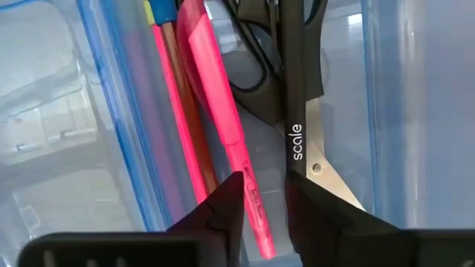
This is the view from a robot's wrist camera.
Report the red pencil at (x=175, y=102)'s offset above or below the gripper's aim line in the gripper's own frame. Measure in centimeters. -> up: 3.0 cm
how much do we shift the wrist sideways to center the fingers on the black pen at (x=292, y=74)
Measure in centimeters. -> right: 1.4 cm
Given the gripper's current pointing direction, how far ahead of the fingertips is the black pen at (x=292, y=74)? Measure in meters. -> 0.016 m
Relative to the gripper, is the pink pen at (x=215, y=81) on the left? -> yes
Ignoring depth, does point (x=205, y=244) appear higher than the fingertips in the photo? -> no
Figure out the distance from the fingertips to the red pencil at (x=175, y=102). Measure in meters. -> 0.056 m
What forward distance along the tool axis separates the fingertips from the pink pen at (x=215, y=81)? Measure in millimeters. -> 9 mm
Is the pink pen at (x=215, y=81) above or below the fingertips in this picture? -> above
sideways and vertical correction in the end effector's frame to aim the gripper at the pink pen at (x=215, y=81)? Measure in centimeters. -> left: 2.0 cm, up: 4.2 cm
